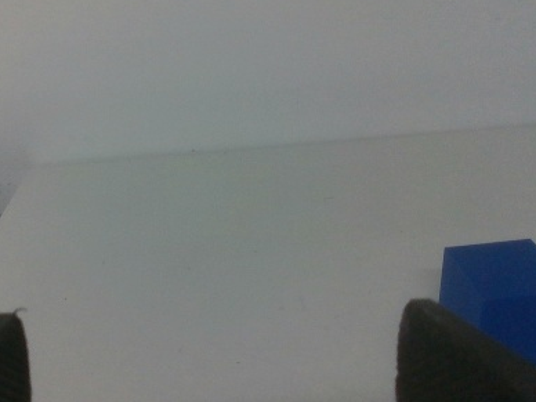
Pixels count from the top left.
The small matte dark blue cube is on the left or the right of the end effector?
right
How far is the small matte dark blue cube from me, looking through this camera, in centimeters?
31.8
